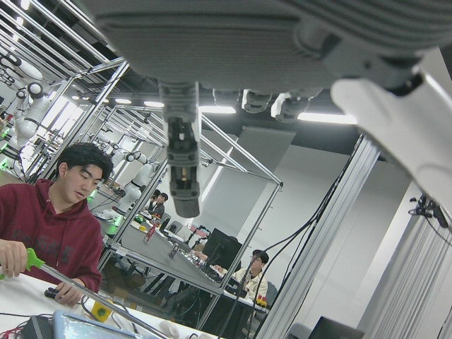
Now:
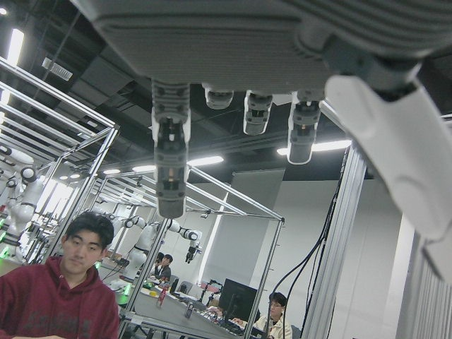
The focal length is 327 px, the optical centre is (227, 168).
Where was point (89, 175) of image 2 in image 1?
[95, 103]
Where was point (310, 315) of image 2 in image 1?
[284, 292]
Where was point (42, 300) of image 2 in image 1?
[29, 220]
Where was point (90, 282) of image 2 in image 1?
[77, 211]
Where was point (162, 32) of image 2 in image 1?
on the gripper
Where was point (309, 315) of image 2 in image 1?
[283, 292]
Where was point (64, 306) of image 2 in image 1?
[50, 229]
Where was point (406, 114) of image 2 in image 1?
moved
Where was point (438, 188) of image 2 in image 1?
out of view
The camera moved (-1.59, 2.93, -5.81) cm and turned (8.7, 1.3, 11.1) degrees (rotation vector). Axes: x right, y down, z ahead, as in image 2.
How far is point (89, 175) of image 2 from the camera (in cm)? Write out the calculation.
Match in image 1: (95, 103)
Lens distortion: small
With the camera's turn undone = (95, 103) rotated by (-8.7, -1.3, -11.1) degrees = (83, 180)
Disparity in x = 83 − 89 = -6 px, too small to triangulate
Depth by eye ≈ 218.6 cm
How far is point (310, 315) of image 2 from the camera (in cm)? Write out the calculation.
Match in image 1: (284, 292)
Lens distortion: small
With the camera's turn undone = (284, 292) rotated by (-8.7, -1.3, -11.1) degrees = (309, 338)
Disparity in y = 338 − 315 = 23 px
Pixels from centre = 338 − 168 = 170 px
Depth = (focal length × move down − pixels from centre × move ahead) / disparity = (327 × 2.93 − 170 × (-5.81)) / 23 = (958.11 − (-987.7)) / 23 = 1945.81 / 23 = 84.6 cm
